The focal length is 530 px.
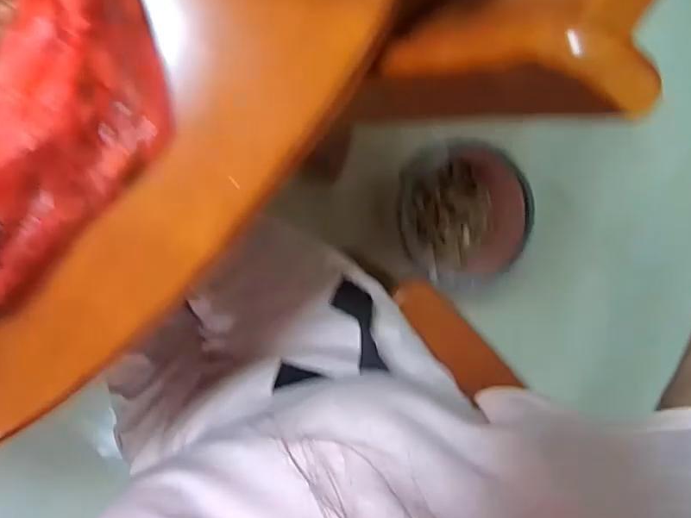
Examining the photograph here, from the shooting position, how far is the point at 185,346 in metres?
0.55

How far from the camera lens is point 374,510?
213mm

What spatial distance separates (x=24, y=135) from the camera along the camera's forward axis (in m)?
0.19

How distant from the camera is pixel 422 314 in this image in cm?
63.4

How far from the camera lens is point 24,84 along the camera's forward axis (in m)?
0.19

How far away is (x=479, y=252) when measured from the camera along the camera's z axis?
91.2 centimetres

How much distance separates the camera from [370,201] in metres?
1.25

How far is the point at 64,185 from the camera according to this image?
237 millimetres

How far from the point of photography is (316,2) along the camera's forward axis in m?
0.25
